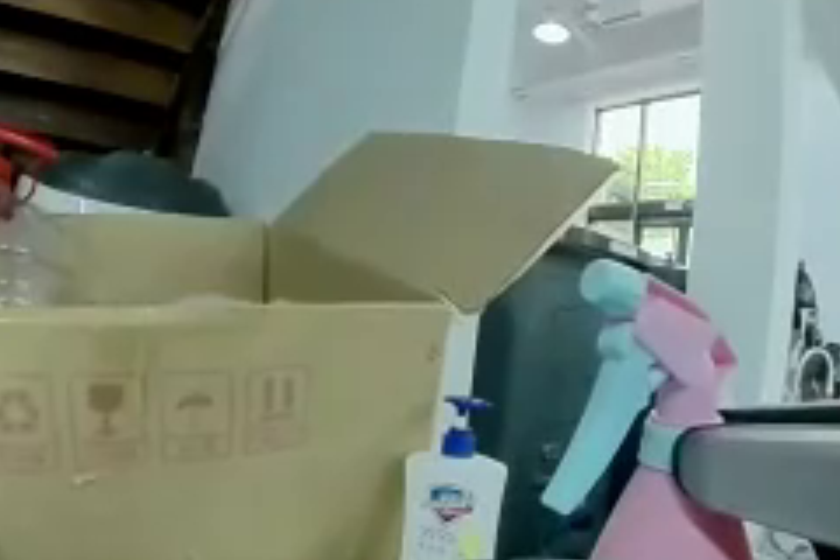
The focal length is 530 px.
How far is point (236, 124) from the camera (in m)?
1.663
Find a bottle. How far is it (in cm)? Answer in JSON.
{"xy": [453, 502], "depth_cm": 44.1}
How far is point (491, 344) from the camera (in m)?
1.066
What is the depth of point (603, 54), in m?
3.335
